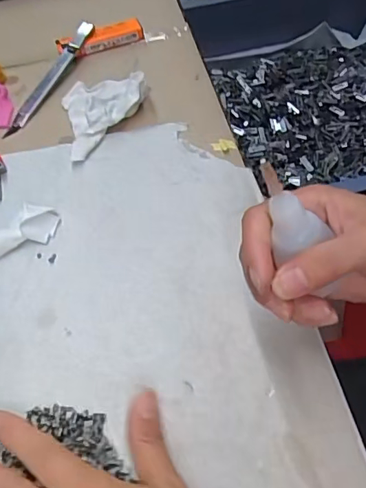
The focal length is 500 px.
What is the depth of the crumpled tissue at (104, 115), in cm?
40.5
